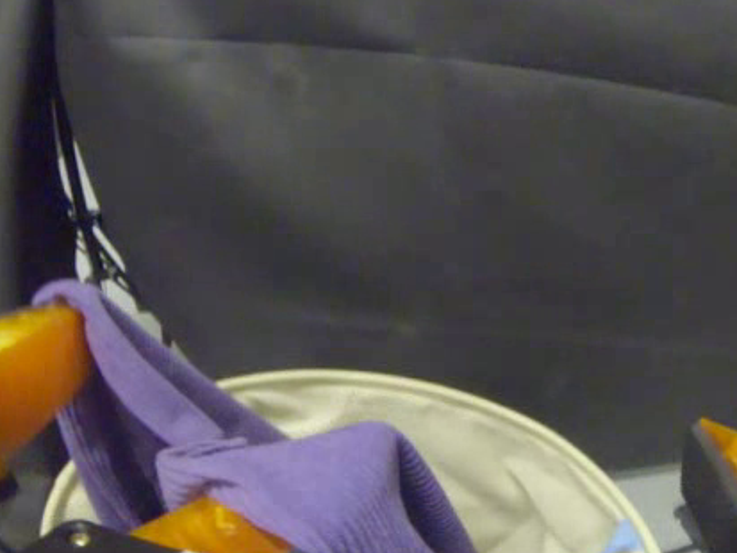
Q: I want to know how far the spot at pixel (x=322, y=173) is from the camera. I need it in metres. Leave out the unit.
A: 0.617
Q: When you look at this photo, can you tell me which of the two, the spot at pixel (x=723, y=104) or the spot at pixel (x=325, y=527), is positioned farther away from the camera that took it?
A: spot at pixel (x=723, y=104)
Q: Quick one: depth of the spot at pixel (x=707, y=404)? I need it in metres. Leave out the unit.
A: 0.723
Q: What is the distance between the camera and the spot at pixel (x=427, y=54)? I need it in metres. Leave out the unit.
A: 0.521
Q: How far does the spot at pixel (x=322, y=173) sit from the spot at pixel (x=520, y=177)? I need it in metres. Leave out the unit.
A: 0.216
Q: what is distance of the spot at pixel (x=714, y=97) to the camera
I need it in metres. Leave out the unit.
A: 0.465
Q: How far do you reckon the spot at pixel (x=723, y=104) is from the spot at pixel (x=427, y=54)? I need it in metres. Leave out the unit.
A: 0.313
